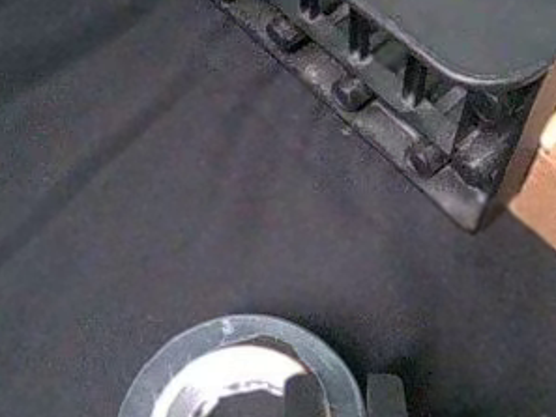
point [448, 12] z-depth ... 14 cm
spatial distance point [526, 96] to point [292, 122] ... 10 cm
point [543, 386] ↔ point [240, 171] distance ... 11 cm
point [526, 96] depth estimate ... 15 cm
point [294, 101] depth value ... 24 cm
